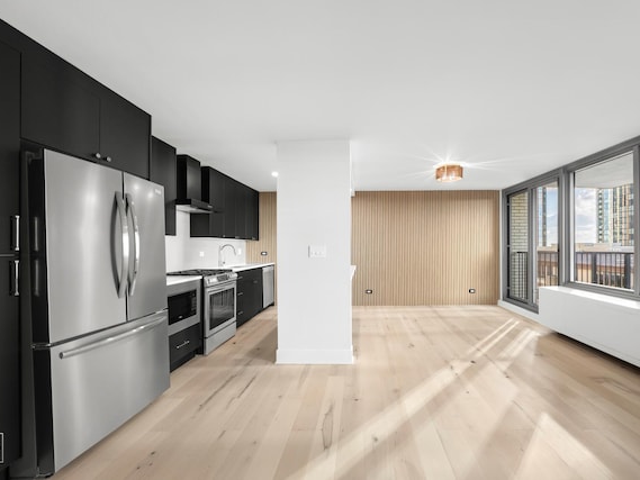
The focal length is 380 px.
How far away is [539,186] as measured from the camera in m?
6.22

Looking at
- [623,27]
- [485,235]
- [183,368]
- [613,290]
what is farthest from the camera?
[485,235]

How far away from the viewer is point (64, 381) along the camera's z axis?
202 cm

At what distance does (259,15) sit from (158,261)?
1918mm

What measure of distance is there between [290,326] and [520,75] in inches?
117

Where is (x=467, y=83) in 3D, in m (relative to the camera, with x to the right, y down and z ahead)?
(1.03, -1.09, 2.64)

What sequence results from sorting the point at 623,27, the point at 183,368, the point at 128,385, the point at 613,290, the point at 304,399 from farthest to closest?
the point at 613,290 → the point at 183,368 → the point at 304,399 → the point at 128,385 → the point at 623,27

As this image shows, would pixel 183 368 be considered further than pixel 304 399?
Yes

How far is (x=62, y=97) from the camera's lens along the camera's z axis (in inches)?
87.0

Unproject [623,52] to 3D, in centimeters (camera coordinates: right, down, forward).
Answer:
(178, -110, 222)

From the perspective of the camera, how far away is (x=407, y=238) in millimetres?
7692

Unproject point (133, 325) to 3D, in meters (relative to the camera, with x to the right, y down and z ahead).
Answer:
(-1.29, 0.59, 2.59)

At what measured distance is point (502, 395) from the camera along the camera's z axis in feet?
10.2

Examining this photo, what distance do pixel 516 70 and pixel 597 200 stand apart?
3604mm

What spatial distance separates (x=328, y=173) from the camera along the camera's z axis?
155 inches

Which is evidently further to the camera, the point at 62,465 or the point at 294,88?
the point at 294,88

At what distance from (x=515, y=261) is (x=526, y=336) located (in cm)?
252

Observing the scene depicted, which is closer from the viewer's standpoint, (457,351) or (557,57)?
(557,57)

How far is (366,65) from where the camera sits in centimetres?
239

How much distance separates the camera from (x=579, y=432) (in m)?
2.49

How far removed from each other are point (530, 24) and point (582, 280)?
4.56 m

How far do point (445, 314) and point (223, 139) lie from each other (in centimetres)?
481

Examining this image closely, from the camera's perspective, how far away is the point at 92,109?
2.48 metres
